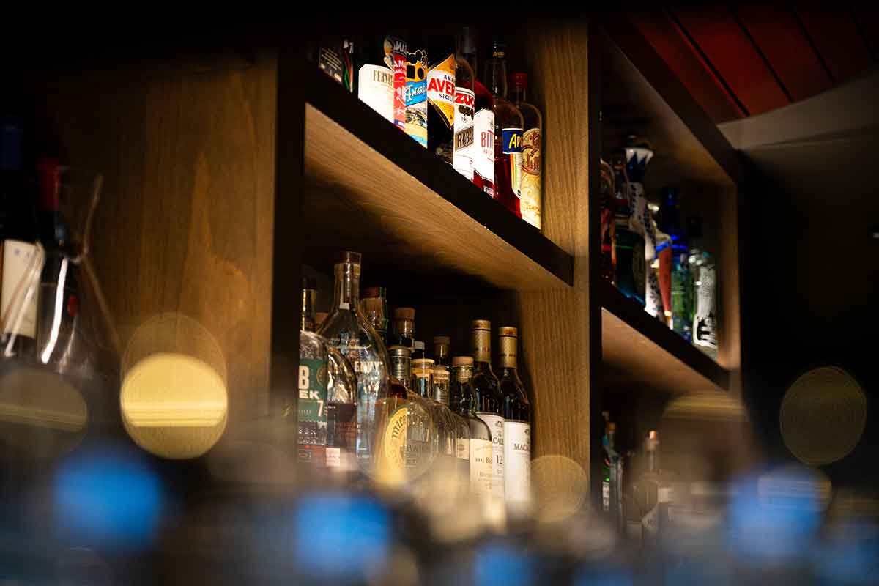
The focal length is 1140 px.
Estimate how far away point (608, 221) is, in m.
2.025
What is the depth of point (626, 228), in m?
2.262
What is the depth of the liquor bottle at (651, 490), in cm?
251.2
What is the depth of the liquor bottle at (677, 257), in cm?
266.2
